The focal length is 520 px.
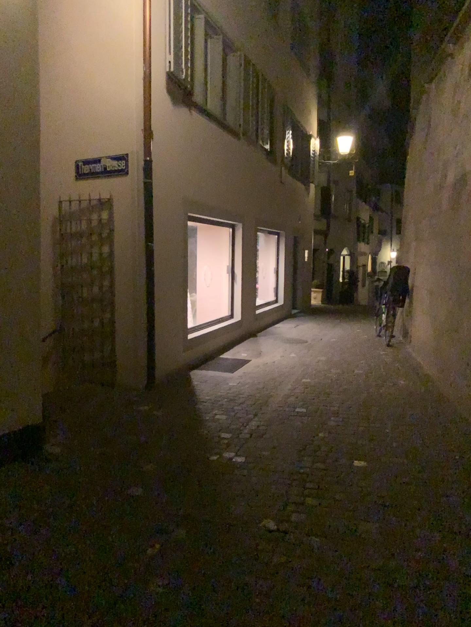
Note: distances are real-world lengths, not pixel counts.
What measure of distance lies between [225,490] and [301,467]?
0.62 m

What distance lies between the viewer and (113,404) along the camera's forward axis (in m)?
4.88

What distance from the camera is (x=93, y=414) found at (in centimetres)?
463

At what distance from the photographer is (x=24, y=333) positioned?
151 inches

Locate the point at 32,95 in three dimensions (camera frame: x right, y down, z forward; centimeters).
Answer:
(-143, -149, 369)

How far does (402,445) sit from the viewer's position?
4.07m

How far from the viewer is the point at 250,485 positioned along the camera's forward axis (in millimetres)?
3525

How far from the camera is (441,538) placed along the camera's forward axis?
283 cm

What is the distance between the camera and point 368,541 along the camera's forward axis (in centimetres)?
281

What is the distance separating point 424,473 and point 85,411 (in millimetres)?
2848

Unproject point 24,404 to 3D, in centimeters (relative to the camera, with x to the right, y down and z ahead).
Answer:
(-156, 73, 390)

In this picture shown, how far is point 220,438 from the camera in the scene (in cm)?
435

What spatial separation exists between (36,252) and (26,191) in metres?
0.49

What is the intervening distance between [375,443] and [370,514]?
43.8 inches

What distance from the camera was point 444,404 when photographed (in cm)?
499

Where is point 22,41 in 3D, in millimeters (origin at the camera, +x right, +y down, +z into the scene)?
(-1456, -1819, 3588)
